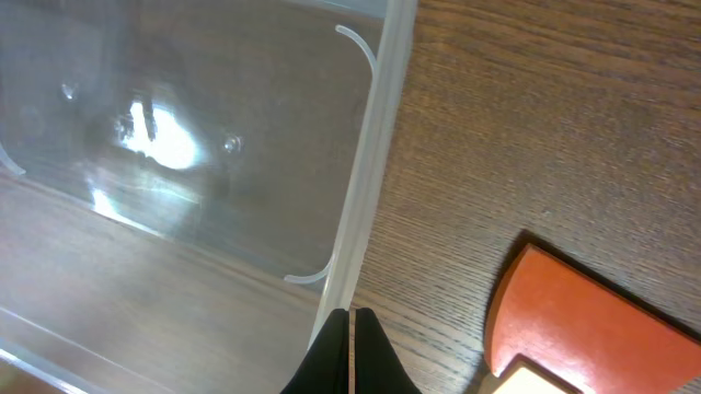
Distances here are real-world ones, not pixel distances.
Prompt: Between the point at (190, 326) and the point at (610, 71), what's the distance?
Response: 29.3 centimetres

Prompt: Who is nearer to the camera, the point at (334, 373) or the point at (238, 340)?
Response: the point at (334, 373)

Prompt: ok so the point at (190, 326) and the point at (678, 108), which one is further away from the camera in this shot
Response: the point at (190, 326)

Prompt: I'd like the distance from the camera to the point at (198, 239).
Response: 23.5 centimetres

